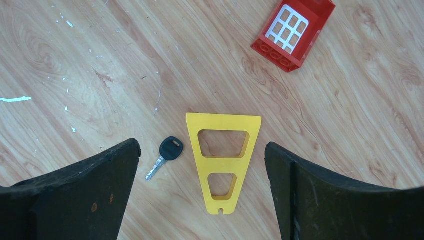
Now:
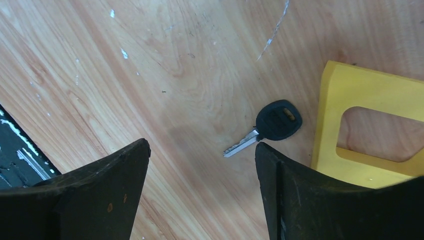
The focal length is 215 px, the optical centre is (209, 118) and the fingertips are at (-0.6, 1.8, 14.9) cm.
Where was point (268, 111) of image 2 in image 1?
[164, 144]
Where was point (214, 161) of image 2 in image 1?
[140, 187]
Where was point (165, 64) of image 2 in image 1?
[101, 131]
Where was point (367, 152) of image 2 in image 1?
[222, 155]
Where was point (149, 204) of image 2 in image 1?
out of view
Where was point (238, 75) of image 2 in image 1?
[144, 129]
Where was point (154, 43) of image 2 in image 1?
[93, 120]
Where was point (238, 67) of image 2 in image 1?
[143, 124]
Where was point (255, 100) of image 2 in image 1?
[156, 140]
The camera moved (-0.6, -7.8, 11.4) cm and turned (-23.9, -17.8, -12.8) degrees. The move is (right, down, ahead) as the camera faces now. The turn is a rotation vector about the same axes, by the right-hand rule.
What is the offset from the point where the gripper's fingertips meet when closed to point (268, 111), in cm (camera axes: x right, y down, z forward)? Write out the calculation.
Same point in image 1: (164, 144)
Lens distortion: small
Without the rotation = (164, 144) rotated by (23.9, 17.8, 12.8) degrees = (237, 49)
Shift in y = 49 - 111 = -62 px
Pixels from centre = 49 - 118 = -69 px
Depth = (focal length · move down - pixels from centre · move ahead) / shift = (215 · (-7.8) - (-69) · 11.4) / (-62) = (-1677 - (-786.6)) / (-62) = -890.4 / (-62) = 14.4 cm
Right of the camera = (x - centre x) · depth / focal length = (268 - 209) · 14.4 / 215 = 4.0 cm
Down from the camera = (y - centre y) · depth / focal length = (111 - 118) · 14.4 / 215 = -0.5 cm
From the fingertips = (right, down, depth) - fingertips = (4.0, -0.5, 14.4) - (-0.6, 1.8, 14.9) = (4.6, -2.3, -0.5) cm
If I closed now, would that point be between the fingertips? maybe
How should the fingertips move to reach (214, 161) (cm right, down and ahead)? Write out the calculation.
Same point in image 1: (140, 187)
Lens distortion: small
Without the rotation = (140, 187) rotated by (23.9, 17.8, 12.8) degrees = (208, 86)
Shift in y = 86 - 161 = -75 px
Pixels from centre = 86 - 118 = -32 px
Depth = (focal length · move down - pixels from centre · move ahead) / shift = (215 · (-7.8) - (-32) · 11.4) / (-75) = (-1677 - (-364.8)) / (-75) = -1312.2 / (-75) = 17.5 cm
Right of the camera = (x - centre x) · depth / focal length = (214 - 209) · 17.5 / 215 = 0.4 cm
Down from the camera = (y - centre y) · depth / focal length = (161 - 118) · 17.5 / 215 = 3.5 cm
From the fingertips = (right, down, depth) - fingertips = (0.4, 3.5, 17.5) - (-0.6, 1.8, 14.9) = (1.0, 1.7, 2.6) cm
If I closed now, would that point be between the fingertips? no
